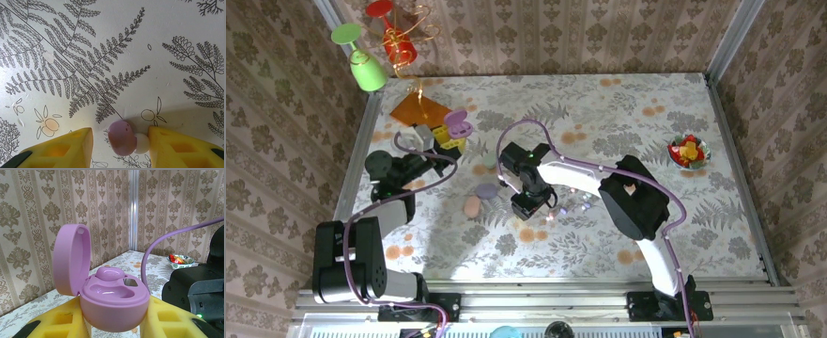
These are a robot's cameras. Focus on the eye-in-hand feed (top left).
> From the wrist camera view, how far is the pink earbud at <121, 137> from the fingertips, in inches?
0.5 inches
